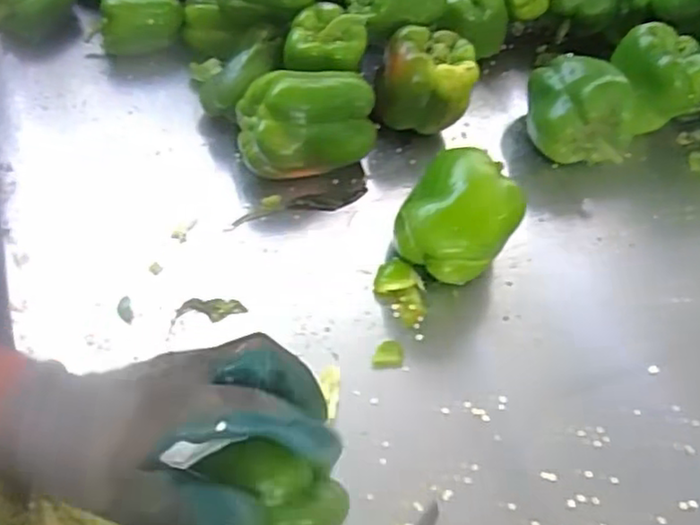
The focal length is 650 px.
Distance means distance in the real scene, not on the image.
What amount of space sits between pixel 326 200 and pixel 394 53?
6.39 inches

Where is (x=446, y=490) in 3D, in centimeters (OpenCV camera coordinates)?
(6.1, 15.0, 47.2)

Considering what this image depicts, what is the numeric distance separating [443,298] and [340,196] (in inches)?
5.23

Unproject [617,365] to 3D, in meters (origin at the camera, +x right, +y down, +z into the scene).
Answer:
(0.205, 0.076, 0.560)

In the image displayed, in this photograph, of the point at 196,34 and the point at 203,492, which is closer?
the point at 203,492

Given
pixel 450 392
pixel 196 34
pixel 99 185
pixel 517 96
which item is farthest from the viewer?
pixel 517 96

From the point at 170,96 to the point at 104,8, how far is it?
121mm

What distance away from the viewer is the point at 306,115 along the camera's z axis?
566mm

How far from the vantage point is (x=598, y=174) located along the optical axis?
0.702 meters

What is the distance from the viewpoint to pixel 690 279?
62.7cm

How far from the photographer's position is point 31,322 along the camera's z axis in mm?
485

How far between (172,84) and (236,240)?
21.8cm

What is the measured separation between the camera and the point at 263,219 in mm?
585

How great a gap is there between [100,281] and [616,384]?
16.08 inches

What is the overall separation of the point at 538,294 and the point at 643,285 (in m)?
0.097

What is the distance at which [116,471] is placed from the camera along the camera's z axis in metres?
0.339

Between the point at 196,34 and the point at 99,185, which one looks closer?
the point at 99,185

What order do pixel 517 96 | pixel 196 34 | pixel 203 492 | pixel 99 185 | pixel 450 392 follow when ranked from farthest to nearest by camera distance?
pixel 517 96
pixel 196 34
pixel 99 185
pixel 450 392
pixel 203 492

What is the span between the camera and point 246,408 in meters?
0.350

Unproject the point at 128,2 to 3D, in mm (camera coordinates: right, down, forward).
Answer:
(-236, -278, 645)

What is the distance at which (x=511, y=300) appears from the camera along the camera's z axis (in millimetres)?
580

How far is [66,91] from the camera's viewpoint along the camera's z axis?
631mm

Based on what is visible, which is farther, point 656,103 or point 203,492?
point 656,103
